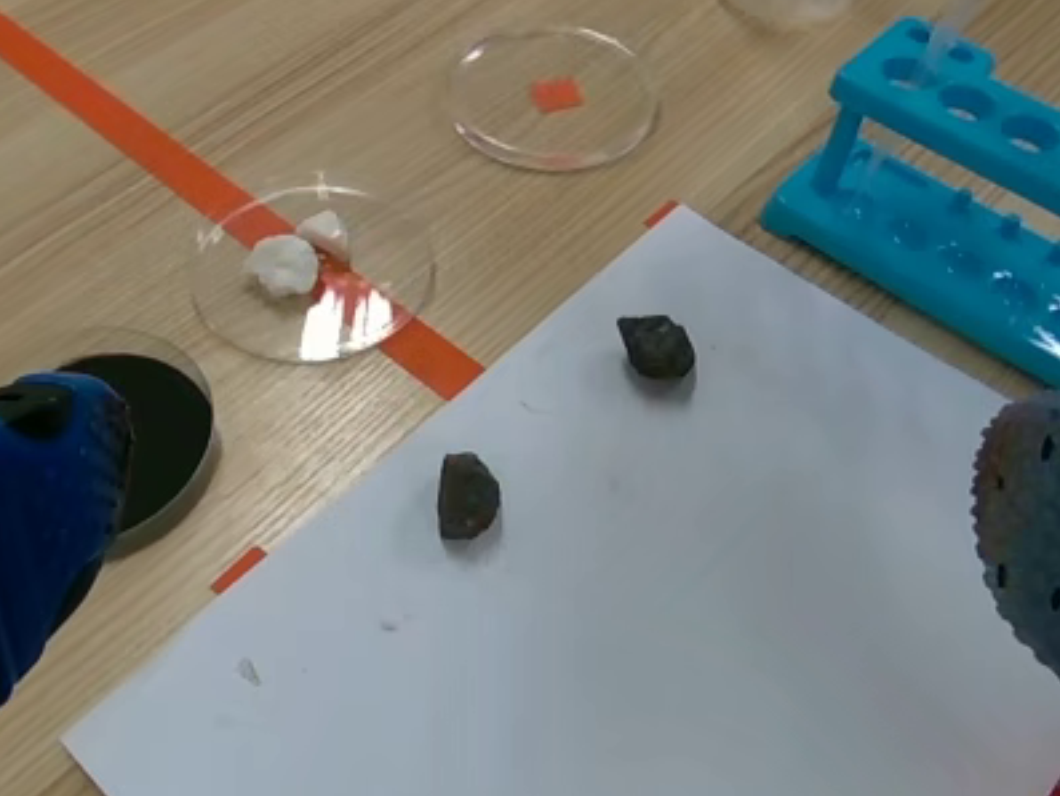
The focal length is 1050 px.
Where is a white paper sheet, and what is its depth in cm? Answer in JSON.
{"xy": [687, 759], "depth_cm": 29.5}
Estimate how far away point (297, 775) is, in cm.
29.3
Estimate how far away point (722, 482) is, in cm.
34.8
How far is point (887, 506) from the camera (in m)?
0.343
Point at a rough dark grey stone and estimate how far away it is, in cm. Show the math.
Location: (468, 492)
Edges: (469, 452), (469, 538)
Size in pixels = 538 - 452 = 86 px
True size ~ 2.7 cm
Distance = focal length * true size / size in pixels = 1050 * 2.7 / 86 = 33.0 cm
